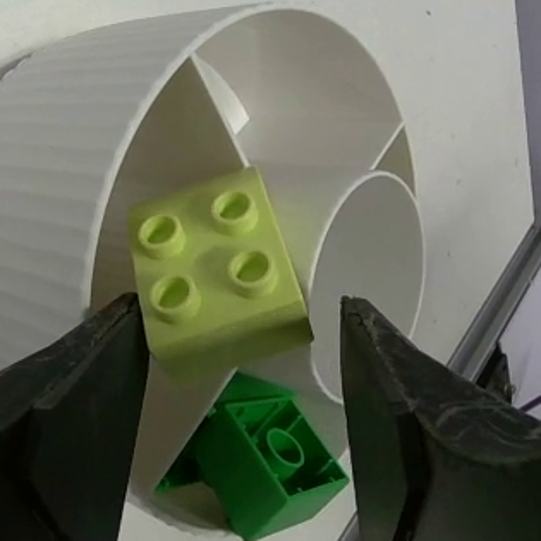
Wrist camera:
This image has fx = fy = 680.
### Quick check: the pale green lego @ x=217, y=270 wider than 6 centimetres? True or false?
False

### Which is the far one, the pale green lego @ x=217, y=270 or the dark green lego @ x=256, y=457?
My answer is the dark green lego.

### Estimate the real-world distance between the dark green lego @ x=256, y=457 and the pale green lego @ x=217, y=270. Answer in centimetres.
It comes to 6.2 centimetres.

